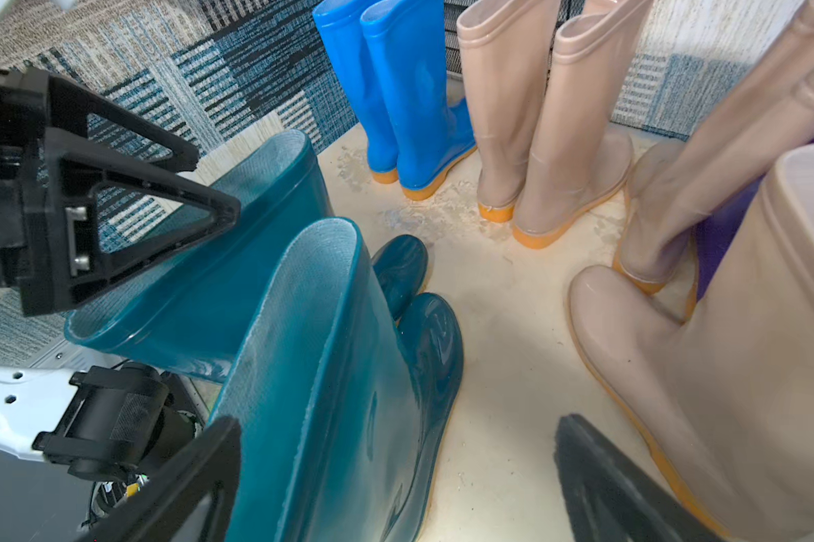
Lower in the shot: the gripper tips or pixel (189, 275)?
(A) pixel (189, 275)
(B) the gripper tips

(B)

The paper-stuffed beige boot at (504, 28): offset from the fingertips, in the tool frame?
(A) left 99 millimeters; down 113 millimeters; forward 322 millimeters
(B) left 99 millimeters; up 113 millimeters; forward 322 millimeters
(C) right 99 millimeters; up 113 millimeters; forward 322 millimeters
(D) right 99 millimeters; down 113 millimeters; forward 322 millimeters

(C)

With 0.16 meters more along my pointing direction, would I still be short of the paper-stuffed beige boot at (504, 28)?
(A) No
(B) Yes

(B)

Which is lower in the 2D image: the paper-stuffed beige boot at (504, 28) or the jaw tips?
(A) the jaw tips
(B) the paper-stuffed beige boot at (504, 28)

(A)

